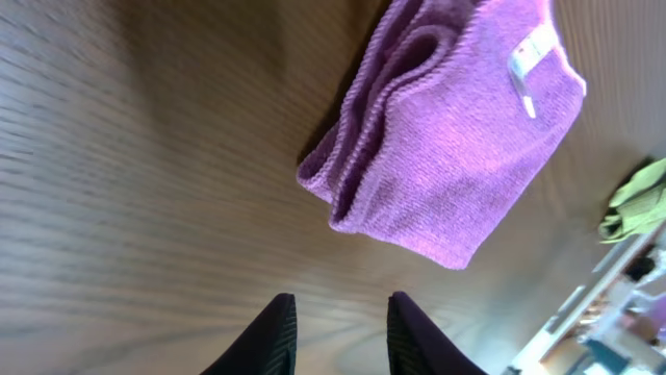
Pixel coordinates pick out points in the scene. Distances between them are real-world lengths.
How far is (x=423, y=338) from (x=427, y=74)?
9.4cm

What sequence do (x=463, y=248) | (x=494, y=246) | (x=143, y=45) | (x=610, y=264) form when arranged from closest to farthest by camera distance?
(x=143, y=45), (x=463, y=248), (x=494, y=246), (x=610, y=264)

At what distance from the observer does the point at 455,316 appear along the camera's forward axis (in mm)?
419

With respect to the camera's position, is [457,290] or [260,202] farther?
[457,290]

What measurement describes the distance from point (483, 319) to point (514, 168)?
387 mm

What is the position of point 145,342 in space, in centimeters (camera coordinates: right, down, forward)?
(-9.6, 7.8, 16.9)

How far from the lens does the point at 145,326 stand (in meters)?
0.164

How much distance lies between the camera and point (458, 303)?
1.312ft

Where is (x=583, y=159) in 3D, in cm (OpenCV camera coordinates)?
(27.9, -3.2, 37.7)

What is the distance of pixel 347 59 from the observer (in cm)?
14.7

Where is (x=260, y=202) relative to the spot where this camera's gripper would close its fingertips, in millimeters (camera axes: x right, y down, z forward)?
(-35, -27, 67)

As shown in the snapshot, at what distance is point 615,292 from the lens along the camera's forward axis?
3.658 feet

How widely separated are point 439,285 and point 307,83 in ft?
0.880

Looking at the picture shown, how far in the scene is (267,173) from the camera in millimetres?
156

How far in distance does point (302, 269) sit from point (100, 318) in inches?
4.03

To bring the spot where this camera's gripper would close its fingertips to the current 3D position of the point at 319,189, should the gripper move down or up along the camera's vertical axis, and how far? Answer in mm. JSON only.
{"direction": "up", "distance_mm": 33}

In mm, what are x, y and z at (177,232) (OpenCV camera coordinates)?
(-69, 19, 146)

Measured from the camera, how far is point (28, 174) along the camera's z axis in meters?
0.106

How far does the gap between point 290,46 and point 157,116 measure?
5.5 cm

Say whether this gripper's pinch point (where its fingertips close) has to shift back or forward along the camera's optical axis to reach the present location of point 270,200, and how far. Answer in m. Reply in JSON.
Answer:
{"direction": "forward", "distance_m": 0.070}

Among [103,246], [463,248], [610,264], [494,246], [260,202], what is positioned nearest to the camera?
[103,246]

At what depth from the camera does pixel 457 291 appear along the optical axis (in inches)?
14.80

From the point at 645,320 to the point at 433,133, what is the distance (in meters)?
1.821

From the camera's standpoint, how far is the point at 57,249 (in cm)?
12.3

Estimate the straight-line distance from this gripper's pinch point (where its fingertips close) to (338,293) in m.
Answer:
0.154

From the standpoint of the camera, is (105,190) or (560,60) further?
(560,60)
